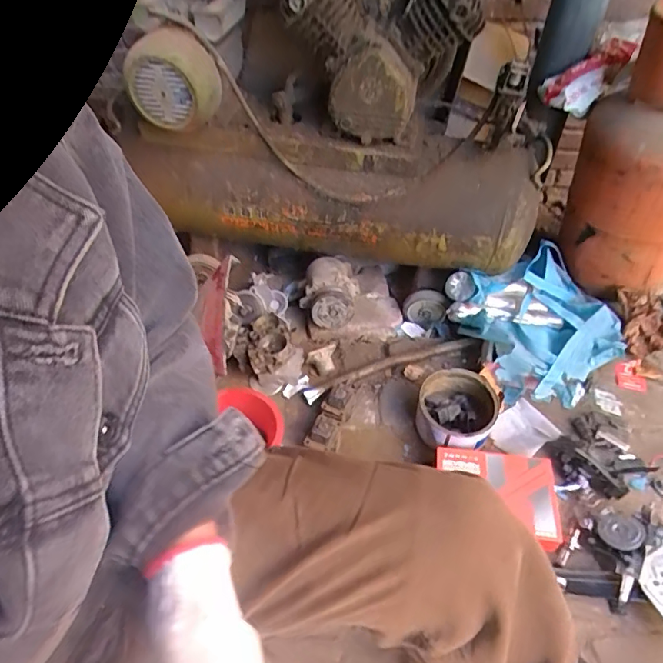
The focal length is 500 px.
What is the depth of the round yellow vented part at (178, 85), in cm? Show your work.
Edges: (173, 26), (173, 131)
Actual size ≈ 19.0 cm
Apparent size = 131 − 26 = 105 px
Depth = focal length × actual size ÷ apparent size = 500 × 19.0 ÷ 105 = 90.5 cm
